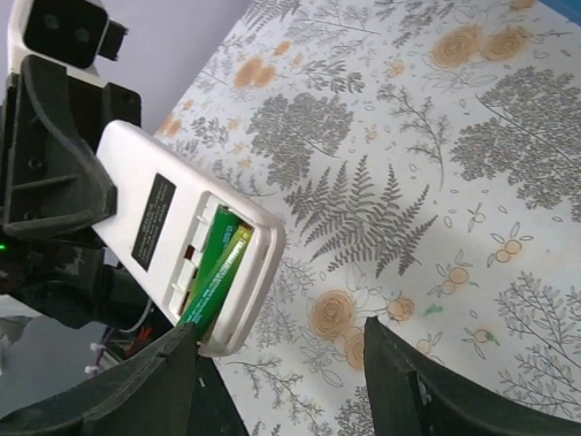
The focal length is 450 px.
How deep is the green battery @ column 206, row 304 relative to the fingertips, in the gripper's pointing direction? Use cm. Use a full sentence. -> In the gripper's forward direction, the gap from the tips to the green battery @ column 206, row 304 measures 0.9 centimeters.
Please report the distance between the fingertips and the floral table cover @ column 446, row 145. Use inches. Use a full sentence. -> The floral table cover @ column 446, row 145 lies roughly 9.8 inches from the fingertips.
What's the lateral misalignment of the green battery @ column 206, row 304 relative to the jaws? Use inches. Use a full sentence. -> The horizontal offset in the image from the tool tip to the green battery @ column 206, row 304 is 1.0 inches left.
